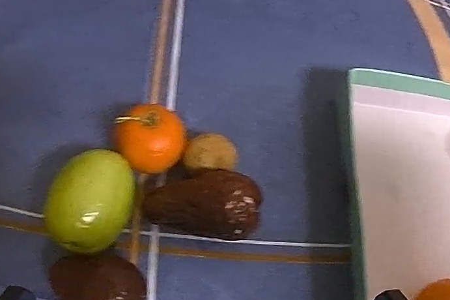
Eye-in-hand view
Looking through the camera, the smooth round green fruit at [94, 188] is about 17.1 cm away.
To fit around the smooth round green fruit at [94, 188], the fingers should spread 3.9 cm.
